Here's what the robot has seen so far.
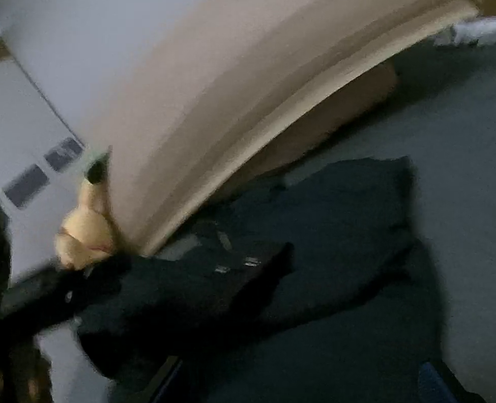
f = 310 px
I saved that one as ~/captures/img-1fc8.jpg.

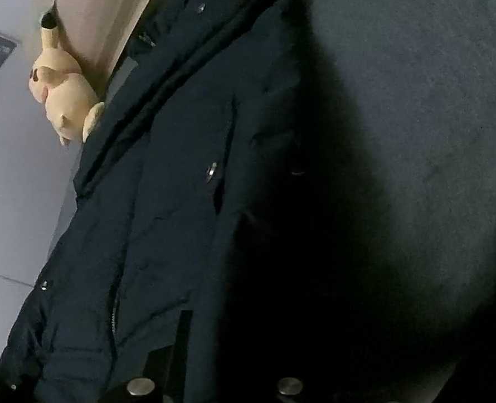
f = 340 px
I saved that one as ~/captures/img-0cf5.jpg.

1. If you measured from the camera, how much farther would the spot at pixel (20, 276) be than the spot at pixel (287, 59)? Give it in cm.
107.4
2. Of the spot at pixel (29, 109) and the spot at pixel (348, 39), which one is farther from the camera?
spot at pixel (29, 109)
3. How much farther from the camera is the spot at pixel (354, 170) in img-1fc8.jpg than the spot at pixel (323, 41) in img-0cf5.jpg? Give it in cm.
14.5
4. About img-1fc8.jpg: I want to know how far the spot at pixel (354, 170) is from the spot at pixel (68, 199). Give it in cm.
182.2
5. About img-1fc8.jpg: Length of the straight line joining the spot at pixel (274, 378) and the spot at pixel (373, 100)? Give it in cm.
56.2
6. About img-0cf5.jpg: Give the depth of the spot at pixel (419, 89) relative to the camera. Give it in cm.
14.4
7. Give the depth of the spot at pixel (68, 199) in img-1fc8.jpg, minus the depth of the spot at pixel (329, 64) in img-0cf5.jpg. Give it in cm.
150.2
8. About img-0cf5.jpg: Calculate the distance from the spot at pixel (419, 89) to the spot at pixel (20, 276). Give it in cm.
161.2
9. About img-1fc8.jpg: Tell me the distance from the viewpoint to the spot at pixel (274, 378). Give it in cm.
19.1
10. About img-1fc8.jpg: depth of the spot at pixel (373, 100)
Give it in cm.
58.0
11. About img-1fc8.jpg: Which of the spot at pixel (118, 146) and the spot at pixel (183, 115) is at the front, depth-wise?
spot at pixel (183, 115)
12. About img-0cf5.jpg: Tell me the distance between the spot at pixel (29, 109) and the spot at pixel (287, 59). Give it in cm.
199.4
